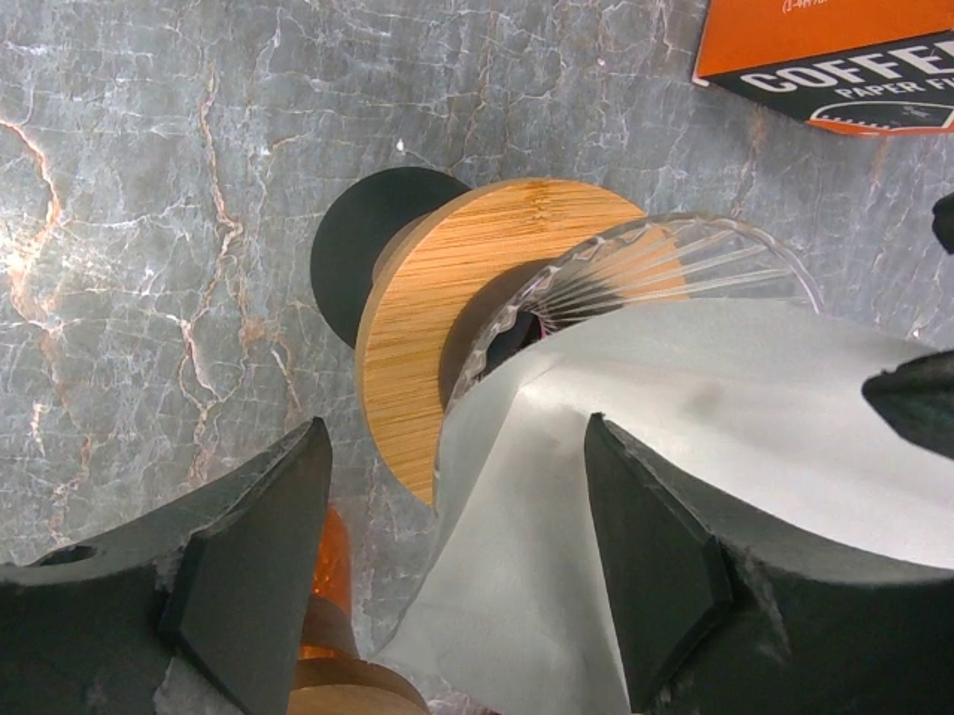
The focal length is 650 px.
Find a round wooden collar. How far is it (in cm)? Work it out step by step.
Pixel: (520, 219)
Opposite edges: (370, 431), (556, 179)
Size in pixels = √((556 - 370)² + (431 - 179)²) = 313 px
Actual size ≈ 7.9 cm
Distance = focal length · actual size / size in pixels = 650 · 7.9 / 313 = 16.4 cm
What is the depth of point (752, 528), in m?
0.08
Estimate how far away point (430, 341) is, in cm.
16.2
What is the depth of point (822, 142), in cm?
36.8
